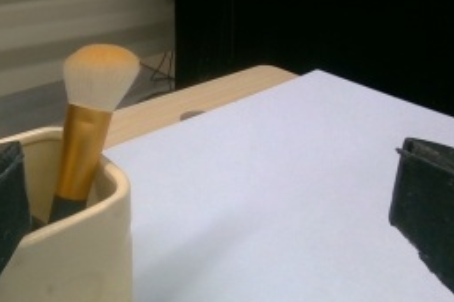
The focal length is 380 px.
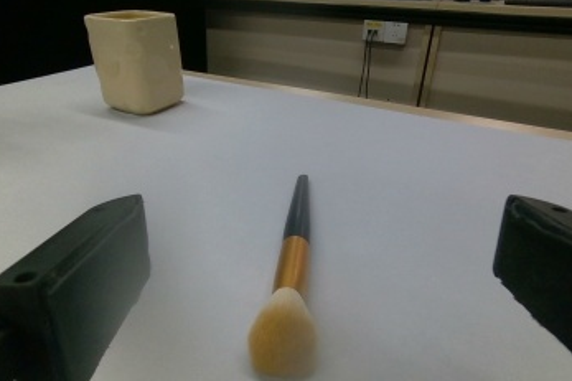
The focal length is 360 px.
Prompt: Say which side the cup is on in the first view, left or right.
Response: Left

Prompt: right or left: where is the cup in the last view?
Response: Left

